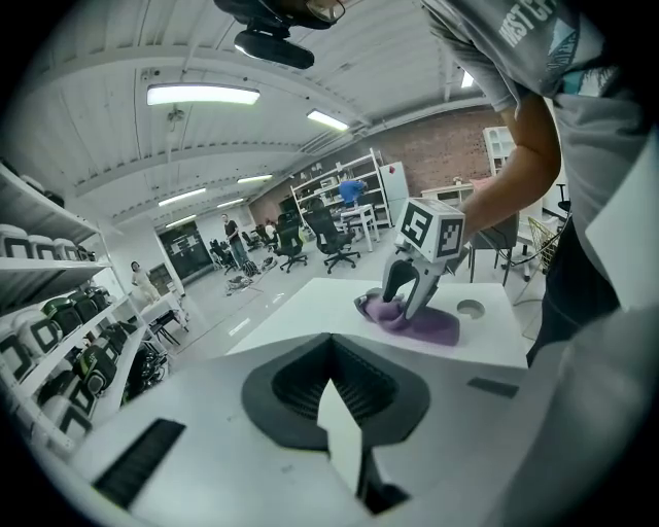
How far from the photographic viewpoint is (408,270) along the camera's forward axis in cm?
28.4

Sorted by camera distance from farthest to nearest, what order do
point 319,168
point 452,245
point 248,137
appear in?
point 319,168
point 248,137
point 452,245

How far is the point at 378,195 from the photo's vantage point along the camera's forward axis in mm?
3866

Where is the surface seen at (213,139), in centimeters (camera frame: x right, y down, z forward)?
(-212.4, -223.6, 200.1)

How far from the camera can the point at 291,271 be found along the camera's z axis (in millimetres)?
3154

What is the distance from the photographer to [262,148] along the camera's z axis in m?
2.98

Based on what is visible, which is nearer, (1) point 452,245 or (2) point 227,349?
(1) point 452,245

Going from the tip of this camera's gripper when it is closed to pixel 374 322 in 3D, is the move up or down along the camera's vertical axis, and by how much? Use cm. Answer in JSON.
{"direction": "down", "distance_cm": 8.2}

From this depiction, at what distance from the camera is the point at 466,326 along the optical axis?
8.93 inches

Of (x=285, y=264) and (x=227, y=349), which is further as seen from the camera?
(x=285, y=264)

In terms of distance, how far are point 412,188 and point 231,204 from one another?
615.9cm

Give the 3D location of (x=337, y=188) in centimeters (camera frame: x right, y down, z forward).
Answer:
(20.8, -218.5, 440.9)

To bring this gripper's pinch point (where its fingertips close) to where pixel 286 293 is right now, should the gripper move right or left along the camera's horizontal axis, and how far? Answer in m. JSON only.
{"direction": "left", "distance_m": 0.682}

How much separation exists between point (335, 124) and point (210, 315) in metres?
4.31

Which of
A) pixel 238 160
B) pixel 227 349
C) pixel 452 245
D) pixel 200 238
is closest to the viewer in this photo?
pixel 452 245

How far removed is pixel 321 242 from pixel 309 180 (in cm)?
322.2

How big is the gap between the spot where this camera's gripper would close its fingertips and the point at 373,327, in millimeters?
238

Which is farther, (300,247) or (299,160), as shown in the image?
(299,160)

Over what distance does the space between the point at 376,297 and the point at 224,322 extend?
2522mm

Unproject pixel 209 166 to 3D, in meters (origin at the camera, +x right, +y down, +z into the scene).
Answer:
(-2.878, -2.286, 2.822)

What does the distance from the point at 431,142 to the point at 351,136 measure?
6.859 feet

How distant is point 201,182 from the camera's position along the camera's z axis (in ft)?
11.01

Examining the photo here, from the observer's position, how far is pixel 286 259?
3.89 m

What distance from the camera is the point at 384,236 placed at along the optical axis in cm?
345.8

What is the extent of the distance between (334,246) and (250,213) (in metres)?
4.95

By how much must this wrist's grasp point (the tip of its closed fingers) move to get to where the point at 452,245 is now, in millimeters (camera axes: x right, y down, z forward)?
(171, -77, 84)

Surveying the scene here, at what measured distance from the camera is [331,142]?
11.866ft
